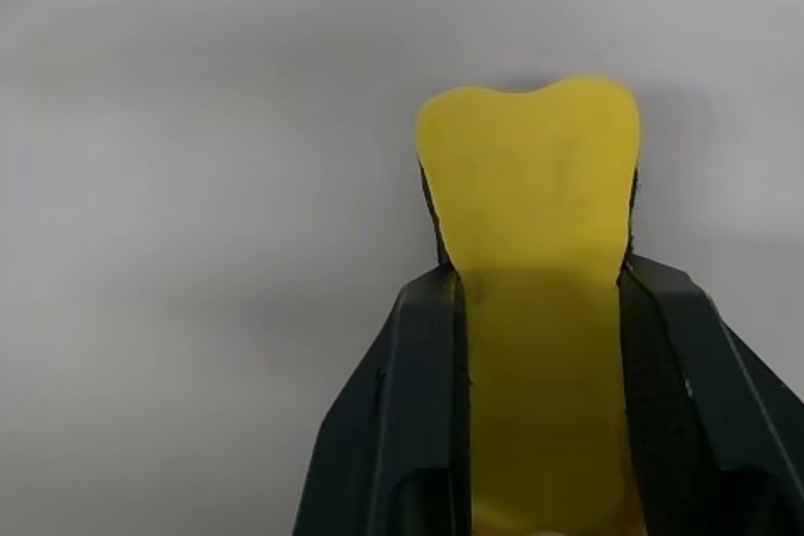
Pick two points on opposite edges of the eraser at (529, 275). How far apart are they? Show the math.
Actual span: about 6.1 cm
Endpoints: (527, 93), (534, 535)
Span in pixels = sqrt((534 - 527)^2 + (535 - 93)^2) = 442 px
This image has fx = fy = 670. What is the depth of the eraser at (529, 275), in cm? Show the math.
Depth = focal length * actual span / span in pixels = 670 * 6.1 / 442 = 9.2 cm
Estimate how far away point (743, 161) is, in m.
0.12
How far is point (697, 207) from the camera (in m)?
0.12
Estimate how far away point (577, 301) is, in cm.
9.1
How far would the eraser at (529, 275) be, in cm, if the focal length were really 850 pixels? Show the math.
Depth = focal length * actual span / span in pixels = 850 * 6.1 / 442 = 11.7 cm
